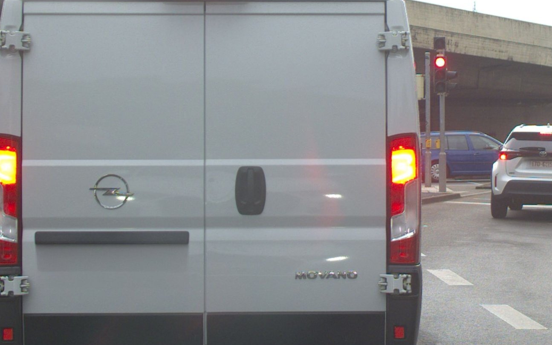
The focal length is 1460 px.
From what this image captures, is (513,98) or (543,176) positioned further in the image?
(513,98)

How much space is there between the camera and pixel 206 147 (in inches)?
263

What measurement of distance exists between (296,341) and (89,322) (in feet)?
3.11

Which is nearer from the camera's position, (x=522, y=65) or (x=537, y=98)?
(x=522, y=65)

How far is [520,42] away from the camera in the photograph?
59.7 metres

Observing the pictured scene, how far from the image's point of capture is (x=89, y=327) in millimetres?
6648

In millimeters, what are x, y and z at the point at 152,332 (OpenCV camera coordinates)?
(-558, 721, 6634)

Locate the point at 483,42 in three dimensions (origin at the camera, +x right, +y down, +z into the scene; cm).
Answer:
(821, -512, 5756)

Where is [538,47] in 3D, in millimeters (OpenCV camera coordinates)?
(11017, -5222, 60946)

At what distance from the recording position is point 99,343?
21.8 feet

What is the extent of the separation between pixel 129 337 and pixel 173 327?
0.20m

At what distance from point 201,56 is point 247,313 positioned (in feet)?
3.90

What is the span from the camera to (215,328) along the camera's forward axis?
21.9 ft

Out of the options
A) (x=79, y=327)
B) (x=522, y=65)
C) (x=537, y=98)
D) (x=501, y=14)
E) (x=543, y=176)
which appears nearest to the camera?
(x=79, y=327)

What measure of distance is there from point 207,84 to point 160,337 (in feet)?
3.81

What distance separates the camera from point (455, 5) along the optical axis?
5610 cm

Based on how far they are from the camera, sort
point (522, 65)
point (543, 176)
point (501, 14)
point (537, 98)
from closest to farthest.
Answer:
point (543, 176), point (501, 14), point (522, 65), point (537, 98)

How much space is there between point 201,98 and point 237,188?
1.46 ft

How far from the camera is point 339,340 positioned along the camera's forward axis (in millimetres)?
6688

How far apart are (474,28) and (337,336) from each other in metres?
51.3

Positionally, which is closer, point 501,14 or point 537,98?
point 501,14

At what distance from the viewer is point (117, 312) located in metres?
6.72

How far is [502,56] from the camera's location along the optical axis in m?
58.9
